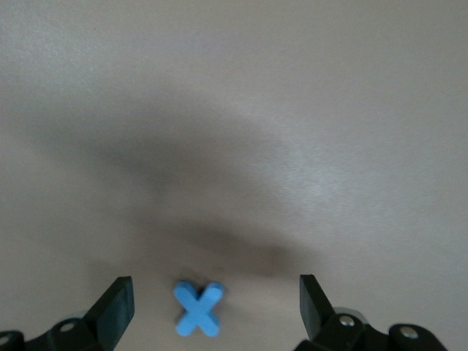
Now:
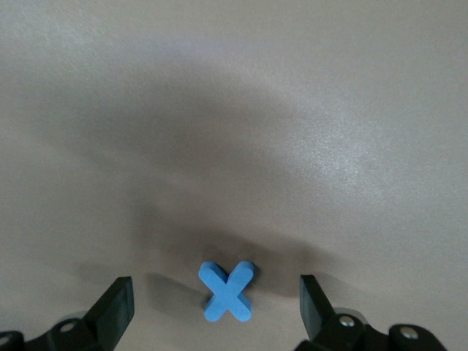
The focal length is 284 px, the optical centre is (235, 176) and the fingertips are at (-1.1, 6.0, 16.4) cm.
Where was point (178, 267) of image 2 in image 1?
[156, 284]
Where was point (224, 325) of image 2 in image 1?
[193, 339]
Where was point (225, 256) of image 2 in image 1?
[198, 276]
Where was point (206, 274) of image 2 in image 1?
[180, 292]
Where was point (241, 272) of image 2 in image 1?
[211, 291]
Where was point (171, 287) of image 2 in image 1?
[148, 302]
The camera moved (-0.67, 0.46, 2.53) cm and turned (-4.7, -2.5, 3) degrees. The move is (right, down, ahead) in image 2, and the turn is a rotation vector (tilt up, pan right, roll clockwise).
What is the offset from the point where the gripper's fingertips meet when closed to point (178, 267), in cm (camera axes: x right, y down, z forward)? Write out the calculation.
In image 1: (156, 284)
Lens distortion: small
Without the rotation = (156, 284) rotated by (4.7, 2.5, -3) degrees = (176, 261)
Parallax in y = 261 − 267 = -6 px, too small to triangulate
Depth ≈ 15.1 cm
Right of the camera = (x − centre x) × depth ÷ focal length = (178 − 235) × 15.1 ÷ 284 = -3.0 cm
Down from the camera = (y − centre y) × depth ÷ focal length = (267 − 176) × 15.1 ÷ 284 = 4.8 cm
From the fingertips = (right, down, depth) − fingertips = (-3.0, 4.8, 15.1) − (-1.1, 6.0, 16.4) = (-1.9, -1.2, -1.3) cm
Is that point where the fingertips would close? maybe
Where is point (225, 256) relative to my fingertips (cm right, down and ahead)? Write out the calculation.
In image 1: (198, 276)
Lens distortion: small
Without the rotation = (198, 276) rotated by (4.7, 2.5, -3) degrees = (216, 252)
Parallax in x = 216 − 225 = -9 px, too small to triangulate
Depth ≈ 14.9 cm
Right of the camera = (x − centre x) × depth ÷ focal length = (225 − 235) × 14.9 ÷ 284 = -0.5 cm
Down from the camera = (y − centre y) × depth ÷ focal length = (256 − 176) × 14.9 ÷ 284 = 4.2 cm
From the fingertips = (right, down, depth) − fingertips = (-0.5, 4.2, 14.9) − (-1.1, 6.0, 16.4) = (0.6, -1.8, -1.5) cm
Is that point where the fingertips would close? no
